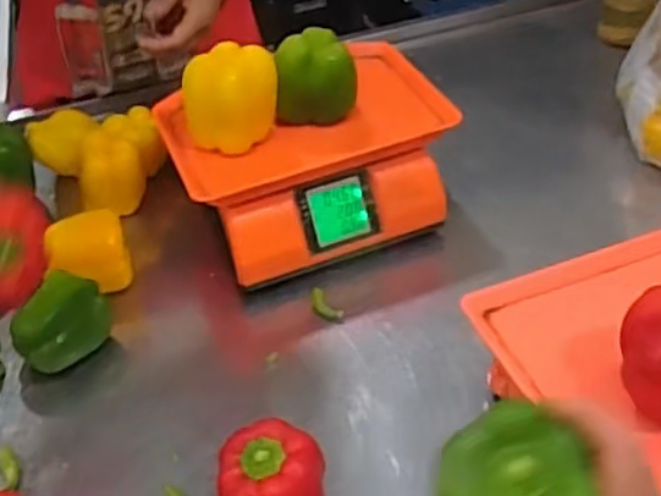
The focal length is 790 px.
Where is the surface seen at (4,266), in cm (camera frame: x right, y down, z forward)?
(-25.0, 1.5, 59.6)

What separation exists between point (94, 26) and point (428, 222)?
1.527 ft

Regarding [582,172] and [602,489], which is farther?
[582,172]

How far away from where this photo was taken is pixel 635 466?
1.211ft

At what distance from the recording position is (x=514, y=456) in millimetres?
380

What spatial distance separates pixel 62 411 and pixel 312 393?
230 mm

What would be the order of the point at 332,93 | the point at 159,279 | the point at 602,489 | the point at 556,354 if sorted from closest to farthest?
1. the point at 602,489
2. the point at 556,354
3. the point at 332,93
4. the point at 159,279

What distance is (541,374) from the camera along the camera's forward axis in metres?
0.574

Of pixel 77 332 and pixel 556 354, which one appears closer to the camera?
pixel 556 354

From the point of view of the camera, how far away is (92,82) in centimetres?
102.4

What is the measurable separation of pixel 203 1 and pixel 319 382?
46.0 centimetres

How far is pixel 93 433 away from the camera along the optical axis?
688 mm

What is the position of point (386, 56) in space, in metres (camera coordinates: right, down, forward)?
(0.064, -0.219, 0.907)

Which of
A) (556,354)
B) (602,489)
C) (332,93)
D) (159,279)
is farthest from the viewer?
(159,279)

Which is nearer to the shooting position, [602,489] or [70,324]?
[602,489]

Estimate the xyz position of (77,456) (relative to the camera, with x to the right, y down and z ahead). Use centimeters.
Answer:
(-21.7, 17.9, 67.0)

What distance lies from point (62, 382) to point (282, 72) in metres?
0.371

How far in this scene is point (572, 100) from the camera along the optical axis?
1070 millimetres

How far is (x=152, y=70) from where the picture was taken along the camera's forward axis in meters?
1.020

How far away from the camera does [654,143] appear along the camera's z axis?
909 millimetres

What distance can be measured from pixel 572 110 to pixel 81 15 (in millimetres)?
635

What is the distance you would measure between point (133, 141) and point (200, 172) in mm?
151

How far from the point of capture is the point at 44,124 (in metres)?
0.925
